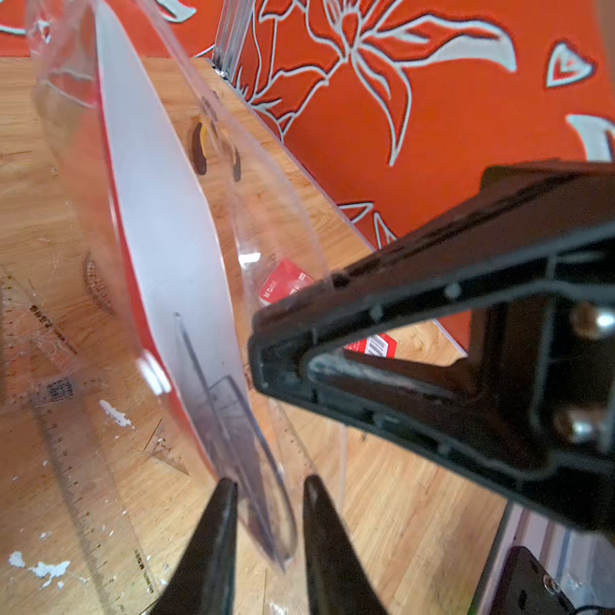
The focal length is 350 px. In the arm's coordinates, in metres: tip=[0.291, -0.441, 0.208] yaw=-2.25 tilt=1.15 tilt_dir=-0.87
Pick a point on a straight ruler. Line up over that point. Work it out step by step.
Straight ruler: pixel (84, 495)
Where the gripper would land: (162, 541)
Gap right in the picture ≈ -0.055 m
Gap up in the picture ≈ 0.024 m
Picture right, in the arm's axes = (cos(yaw), sin(yaw)) = (cos(-2.25), sin(-2.25)) = (-0.628, -0.778)
Picture up, in the arm's axes = (-sin(yaw), cos(yaw)) = (0.778, -0.628)
Move = gap right × picture right + gap up × picture up = -0.055 × (-0.628, -0.778) + 0.024 × (0.778, -0.628) = (0.053, 0.028) m
Target = tip + move = (0.291, -0.441) + (0.053, 0.028) = (0.344, -0.413) m
Length of the move = √(0.053² + 0.028²) = 0.060 m
Already lined up (within 0.02 m)? 0.060 ≥ 0.02, so no
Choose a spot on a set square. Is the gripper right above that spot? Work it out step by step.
Set square: pixel (25, 341)
Where the gripper would land: (162, 541)
Gap right in the picture ≈ -0.124 m
Gap up in the picture ≈ 0.117 m
Picture right, in the arm's axes = (cos(yaw), sin(yaw)) = (cos(-2.25), sin(-2.25)) = (-0.628, -0.778)
Picture up, in the arm's axes = (-sin(yaw), cos(yaw)) = (0.778, -0.628)
Move = gap right × picture right + gap up × picture up = -0.124 × (-0.628, -0.778) + 0.117 × (0.778, -0.628) = (0.169, 0.023) m
Target = tip + move = (0.291, -0.441) + (0.169, 0.023) = (0.460, -0.418) m
Length of the move = √(0.169² + 0.023²) = 0.171 m
Lined up (within 0.02 m)? 0.171 ≥ 0.02, so no
